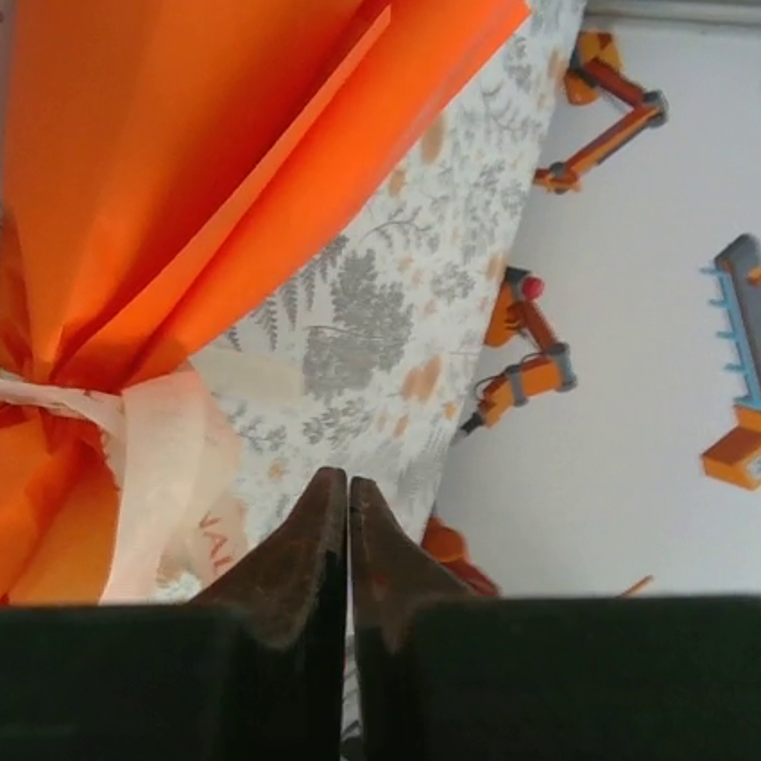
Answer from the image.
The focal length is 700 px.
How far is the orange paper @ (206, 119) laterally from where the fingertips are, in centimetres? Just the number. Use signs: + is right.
-4.1
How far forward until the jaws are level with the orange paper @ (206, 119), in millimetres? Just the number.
106
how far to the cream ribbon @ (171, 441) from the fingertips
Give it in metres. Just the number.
0.075
